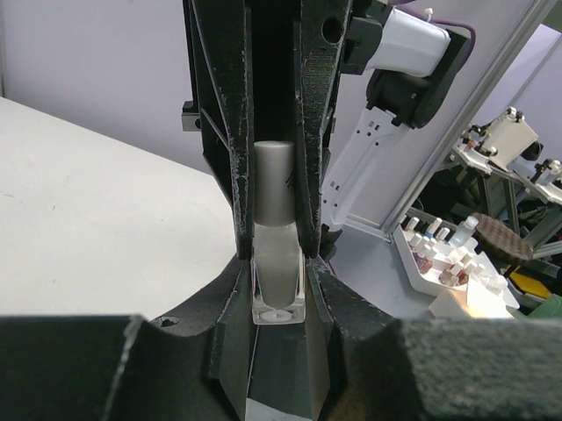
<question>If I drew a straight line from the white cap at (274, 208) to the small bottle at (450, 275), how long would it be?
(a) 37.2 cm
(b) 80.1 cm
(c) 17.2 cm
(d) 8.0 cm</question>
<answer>b</answer>
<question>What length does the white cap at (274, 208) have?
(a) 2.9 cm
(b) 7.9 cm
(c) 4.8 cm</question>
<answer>a</answer>
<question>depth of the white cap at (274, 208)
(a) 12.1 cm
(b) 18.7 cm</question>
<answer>a</answer>
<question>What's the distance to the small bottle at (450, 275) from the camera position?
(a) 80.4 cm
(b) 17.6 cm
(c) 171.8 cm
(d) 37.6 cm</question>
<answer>a</answer>
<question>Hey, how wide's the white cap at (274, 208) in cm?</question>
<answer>1.2 cm</answer>
